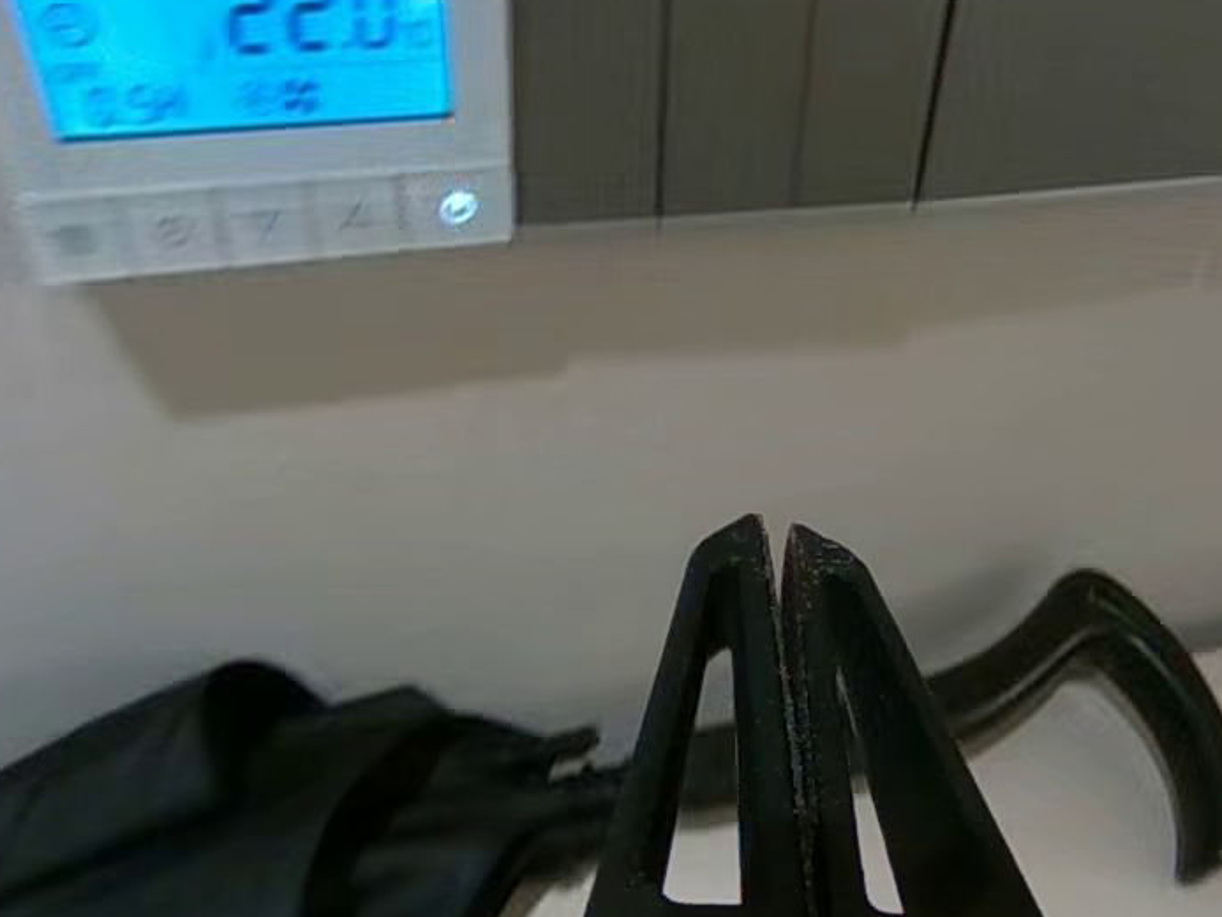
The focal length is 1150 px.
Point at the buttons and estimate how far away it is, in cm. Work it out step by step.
Location: (256, 224)
Edges: (223, 228), (310, 221)
Apparent size = sqrt((310 - 223)^2 + (228 - 221)^2) = 87 px
True size ≈ 1.5 cm
Distance from the camera = focal length * true size / apparent size = 1150 * 1.5 / 87 = 19.8 cm
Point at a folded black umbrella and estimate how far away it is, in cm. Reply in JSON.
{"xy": [256, 827], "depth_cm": 24.5}
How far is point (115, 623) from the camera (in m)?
0.28
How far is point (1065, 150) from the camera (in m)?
0.25
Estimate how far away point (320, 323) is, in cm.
24.2
